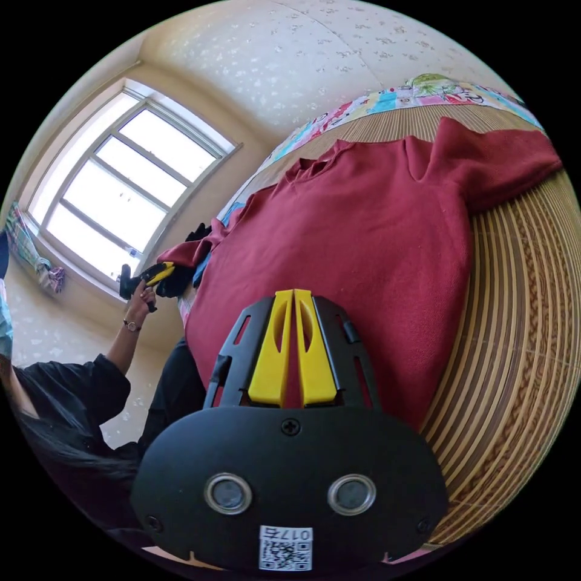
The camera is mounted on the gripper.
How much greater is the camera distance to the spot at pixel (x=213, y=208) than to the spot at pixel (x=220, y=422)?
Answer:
The spot at pixel (x=213, y=208) is farther by 141.8cm.
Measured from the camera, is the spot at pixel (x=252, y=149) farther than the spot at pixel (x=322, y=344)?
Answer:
yep
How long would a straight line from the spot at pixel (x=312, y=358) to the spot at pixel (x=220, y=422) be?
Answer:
That's roughly 4.7cm.
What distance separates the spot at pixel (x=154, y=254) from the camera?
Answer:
The camera is 122.8cm from the spot at pixel (x=154, y=254).
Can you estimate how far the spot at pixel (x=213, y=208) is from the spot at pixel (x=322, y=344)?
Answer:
Just about 181.8cm.
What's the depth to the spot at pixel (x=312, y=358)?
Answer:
Roughly 7.4cm.
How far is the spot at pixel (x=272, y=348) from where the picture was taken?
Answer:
The camera is 7.8cm from the spot at pixel (x=272, y=348).
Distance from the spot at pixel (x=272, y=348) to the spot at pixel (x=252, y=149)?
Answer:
About 222.5cm.
